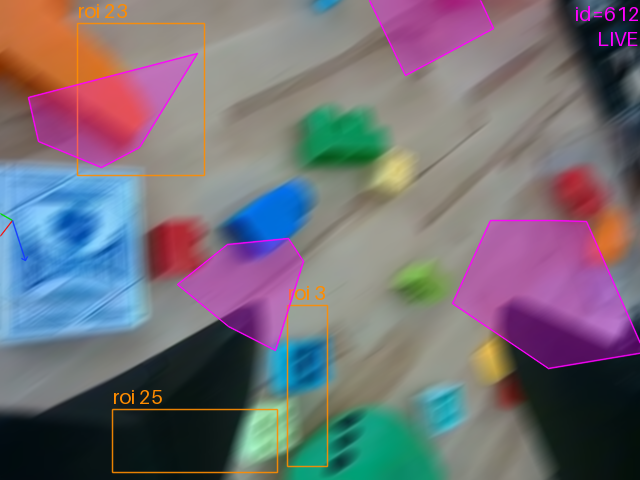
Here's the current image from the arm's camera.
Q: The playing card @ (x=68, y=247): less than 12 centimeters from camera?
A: no
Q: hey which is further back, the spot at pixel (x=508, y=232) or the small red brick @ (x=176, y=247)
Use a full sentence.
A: Comparing how far the spot at pixel (x=508, y=232) and the small red brick @ (x=176, y=247) are from the camera, the farther is the spot at pixel (x=508, y=232).
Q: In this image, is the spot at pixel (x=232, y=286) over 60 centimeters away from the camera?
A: no
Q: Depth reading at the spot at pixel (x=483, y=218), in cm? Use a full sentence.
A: The spot at pixel (x=483, y=218) has a depth from the camera of 45.1 centimeters.
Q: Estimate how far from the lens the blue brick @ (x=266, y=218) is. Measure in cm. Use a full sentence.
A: Along the camera's viewing axis, the blue brick @ (x=266, y=218) is 28.8 centimeters out.
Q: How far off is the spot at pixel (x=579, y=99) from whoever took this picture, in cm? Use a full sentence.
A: The spot at pixel (x=579, y=99) sits 59.0 centimeters from the camera.
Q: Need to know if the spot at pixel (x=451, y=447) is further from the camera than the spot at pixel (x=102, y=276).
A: yes
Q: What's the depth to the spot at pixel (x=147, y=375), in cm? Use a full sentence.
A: From the viewpoint of this photo, the spot at pixel (x=147, y=375) is 7.0 centimeters away.
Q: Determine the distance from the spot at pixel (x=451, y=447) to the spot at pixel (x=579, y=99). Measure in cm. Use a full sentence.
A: The direct distance between the spot at pixel (x=451, y=447) and the spot at pixel (x=579, y=99) works out to 50.5 centimeters.
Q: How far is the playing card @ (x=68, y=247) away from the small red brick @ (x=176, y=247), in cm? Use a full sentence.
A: Measured in 3D, the distance from the playing card @ (x=68, y=247) to the small red brick @ (x=176, y=247) is 5.5 centimeters.
